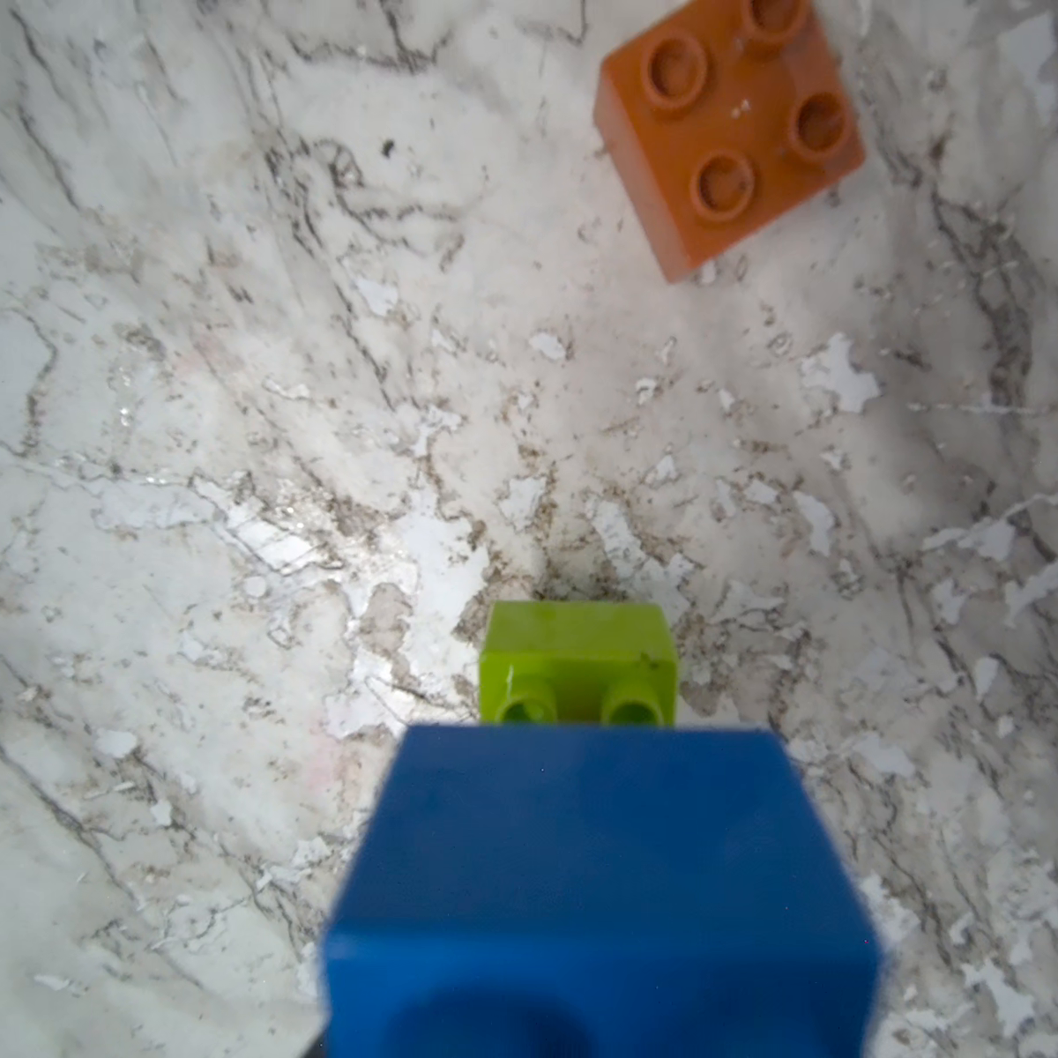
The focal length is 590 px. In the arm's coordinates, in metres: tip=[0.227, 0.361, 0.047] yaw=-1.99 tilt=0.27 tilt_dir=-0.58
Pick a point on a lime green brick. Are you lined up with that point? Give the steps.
Lime green brick: pixel (577, 663)
Spot straight below the gripper: (556, 726)
Offset right in the image ≈ 0.002 m
Offset up in the image ≈ 0.029 m
Image right, in the arm's axes = (cos(yaw), sin(yaw)) = (cos(-1.99), sin(-1.99)) = (-0.407, -0.913)
Image up, in the arm's axes = (-sin(yaw), cos(yaw)) = (0.913, -0.407)
Move = offset right × image right + offset up × image up = 0.002 × (-0.407, -0.913) + 0.029 × (0.913, -0.407) = (0.026, -0.014) m
New position = tip + move = (0.227, 0.361) + (0.026, -0.014) = (0.253, 0.347) m
Length of the move = √(0.026² + (-0.014)²) = 0.030 m
Lined up (within 0.02 m)? 0.030 ≥ 0.02, so no
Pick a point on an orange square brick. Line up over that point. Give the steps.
Orange square brick: pixel (724, 115)
Spot straight below the gripper: (556, 726)
Offset right in the image ≈ 0.024 m
Offset up in the image ≈ 0.107 m
Image right, in the arm's axes = (cos(yaw), sin(yaw)) = (cos(-1.99), sin(-1.99)) = (-0.407, -0.913)
Image up, in the arm's axes = (-sin(yaw), cos(yaw)) = (0.913, -0.407)
Move = offset right × image right + offset up × image up = 0.024 × (-0.407, -0.913) + 0.107 × (0.913, -0.407) = (0.088, -0.065) m
New position = tip + move = (0.227, 0.361) + (0.088, -0.065) = (0.315, 0.296) m
Length of the move = √(0.088² + (-0.065)²) = 0.109 m
Lined up before moving (within 0.02 m)? 0.109 ≥ 0.02, so no
